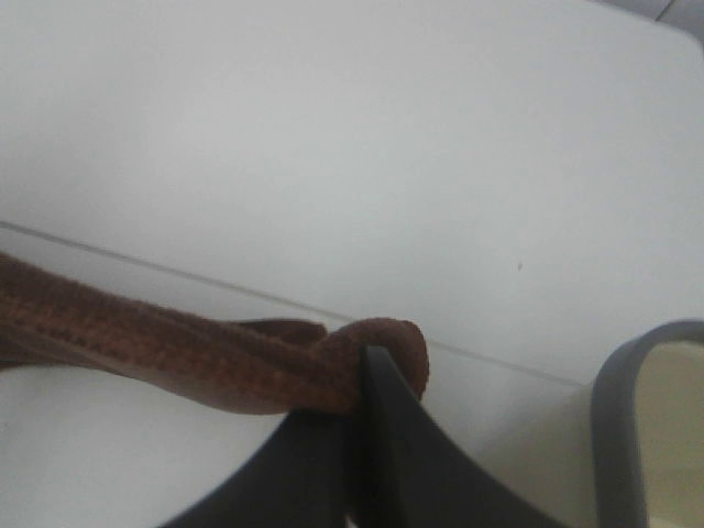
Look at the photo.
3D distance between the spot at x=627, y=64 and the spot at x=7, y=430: 62.3 centimetres
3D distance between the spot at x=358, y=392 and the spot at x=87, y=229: 32.5 centimetres
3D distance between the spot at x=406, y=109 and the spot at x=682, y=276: 26.5 centimetres
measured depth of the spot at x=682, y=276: 45.3 centimetres
